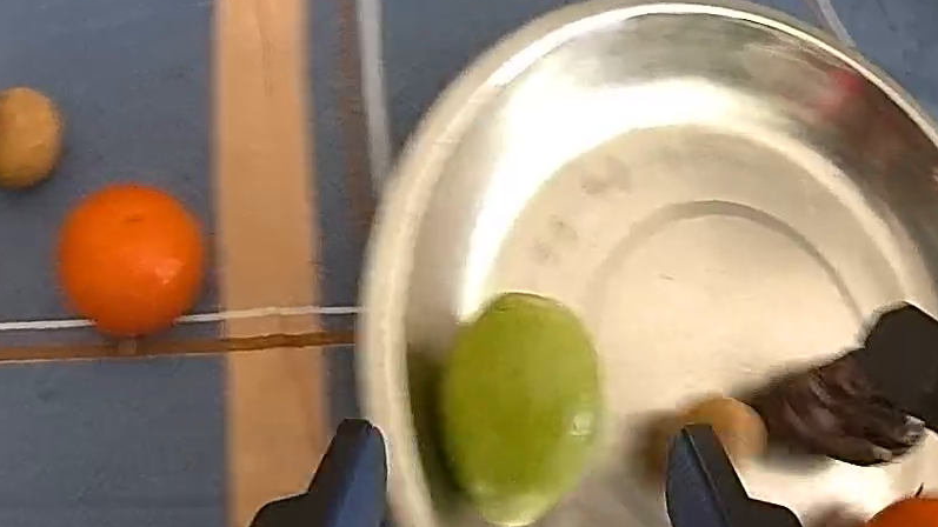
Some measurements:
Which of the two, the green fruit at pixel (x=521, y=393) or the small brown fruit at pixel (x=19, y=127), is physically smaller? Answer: the small brown fruit
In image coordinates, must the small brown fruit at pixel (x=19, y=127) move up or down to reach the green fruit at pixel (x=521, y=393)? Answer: down
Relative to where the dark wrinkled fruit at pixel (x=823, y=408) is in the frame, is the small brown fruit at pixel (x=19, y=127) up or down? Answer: up
